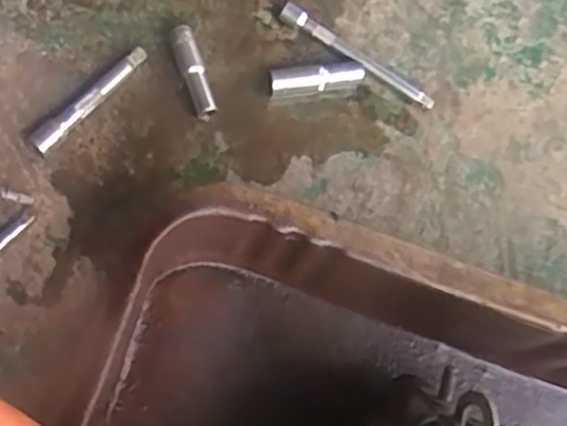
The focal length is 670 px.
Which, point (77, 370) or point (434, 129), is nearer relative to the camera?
point (77, 370)

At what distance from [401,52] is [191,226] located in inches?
10.26

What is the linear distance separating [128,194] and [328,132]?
0.178 metres

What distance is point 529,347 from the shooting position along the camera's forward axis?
0.494 meters

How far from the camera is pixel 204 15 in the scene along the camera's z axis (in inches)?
23.92

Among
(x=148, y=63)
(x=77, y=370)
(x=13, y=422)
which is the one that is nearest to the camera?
(x=13, y=422)

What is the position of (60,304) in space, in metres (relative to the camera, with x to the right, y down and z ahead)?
(-0.173, 0.071, 0.498)

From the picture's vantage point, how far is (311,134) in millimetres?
584

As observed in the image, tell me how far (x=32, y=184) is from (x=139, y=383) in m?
0.183

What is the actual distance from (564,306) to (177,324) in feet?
0.846

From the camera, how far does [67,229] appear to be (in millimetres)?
517

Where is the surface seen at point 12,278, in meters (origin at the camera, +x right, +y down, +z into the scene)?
(-0.211, 0.051, 0.495)

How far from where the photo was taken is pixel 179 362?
0.496 m

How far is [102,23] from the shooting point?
58.1cm

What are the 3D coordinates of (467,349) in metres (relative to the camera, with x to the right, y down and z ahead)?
(0.134, 0.103, 0.535)

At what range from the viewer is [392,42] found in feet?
2.053

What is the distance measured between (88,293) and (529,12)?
0.463m

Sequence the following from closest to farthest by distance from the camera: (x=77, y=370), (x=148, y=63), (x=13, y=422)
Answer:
(x=13, y=422) → (x=77, y=370) → (x=148, y=63)

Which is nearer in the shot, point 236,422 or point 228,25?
point 236,422

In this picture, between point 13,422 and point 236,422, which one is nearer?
point 13,422

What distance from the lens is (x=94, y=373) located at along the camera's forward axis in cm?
48.3

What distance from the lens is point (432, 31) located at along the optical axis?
2.093 ft

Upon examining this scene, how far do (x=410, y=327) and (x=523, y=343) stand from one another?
7.6 cm
